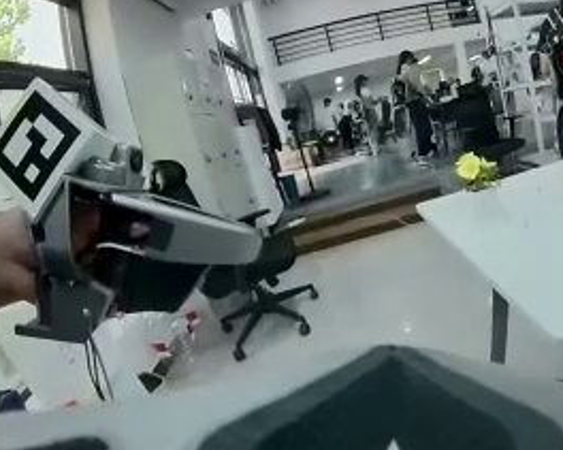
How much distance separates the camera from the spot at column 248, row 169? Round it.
315 cm.
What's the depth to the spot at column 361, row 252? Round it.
268 cm.
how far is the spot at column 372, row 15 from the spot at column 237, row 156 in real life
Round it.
302 cm.
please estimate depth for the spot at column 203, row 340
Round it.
218 cm.
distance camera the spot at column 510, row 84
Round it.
268 cm.
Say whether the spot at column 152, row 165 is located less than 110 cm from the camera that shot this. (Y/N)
N.
